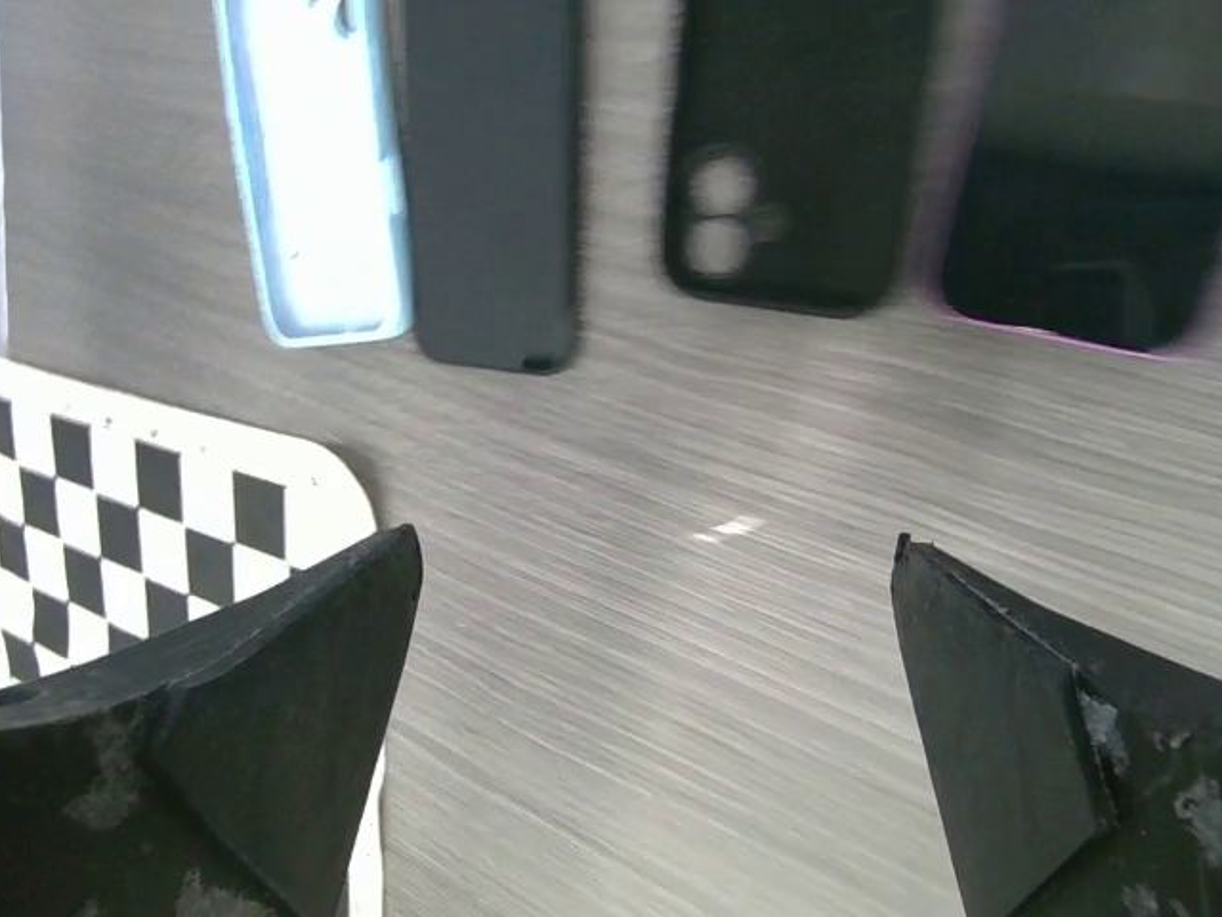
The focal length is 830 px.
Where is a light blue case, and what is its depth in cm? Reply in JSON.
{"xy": [310, 113], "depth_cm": 31.7}
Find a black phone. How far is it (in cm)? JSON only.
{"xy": [1131, 77], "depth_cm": 19.5}
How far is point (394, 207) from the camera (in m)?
0.304
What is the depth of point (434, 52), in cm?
28.6
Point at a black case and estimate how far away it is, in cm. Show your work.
Pixel: (800, 75)
Edge pixels: (671, 139), (913, 161)
Span in pixels = √((913 − 671)² + (161 − 139)²) = 243 px
Physical span ≈ 7.4 cm
Distance = focal length × physical span / span in pixels = 830 × 7.4 / 243 = 25.3 cm
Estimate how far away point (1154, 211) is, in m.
0.197
